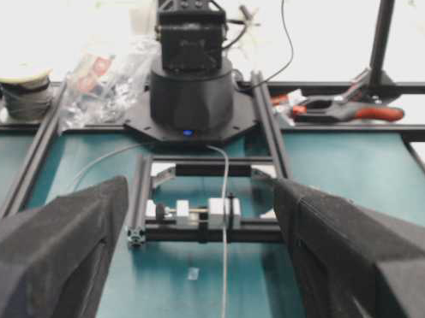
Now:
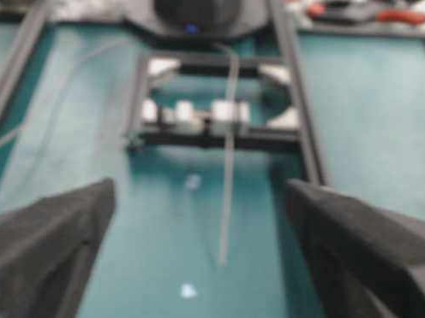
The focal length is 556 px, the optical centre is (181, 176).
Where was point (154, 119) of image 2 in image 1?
[154, 216]
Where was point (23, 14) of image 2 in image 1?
[36, 126]
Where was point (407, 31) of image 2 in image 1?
[384, 125]
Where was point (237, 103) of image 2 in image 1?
[230, 198]
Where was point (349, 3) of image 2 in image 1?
[329, 104]
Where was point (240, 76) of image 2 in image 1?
[233, 175]
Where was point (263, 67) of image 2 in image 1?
[253, 165]
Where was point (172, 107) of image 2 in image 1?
[172, 205]
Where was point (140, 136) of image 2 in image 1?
[142, 232]
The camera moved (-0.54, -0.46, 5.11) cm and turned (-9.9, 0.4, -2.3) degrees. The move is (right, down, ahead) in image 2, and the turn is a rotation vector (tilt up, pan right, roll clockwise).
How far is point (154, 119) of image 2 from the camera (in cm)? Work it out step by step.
Same point in image 1: (154, 216)
Lens distortion: small
Without the rotation = (154, 216) rotated by (9.9, -0.4, 2.3) degrees = (150, 118)
Shift in x = 150 - 154 = -4 px, too small to triangulate
Depth: about 51.9 cm
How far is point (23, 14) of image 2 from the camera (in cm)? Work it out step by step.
Same point in image 1: (36, 126)
Lens distortion: small
Without the rotation = (36, 126) rotated by (9.9, -0.4, 2.3) degrees = (31, 20)
Shift in x = 31 - 23 = 8 px, too small to triangulate
Depth: about 74.9 cm
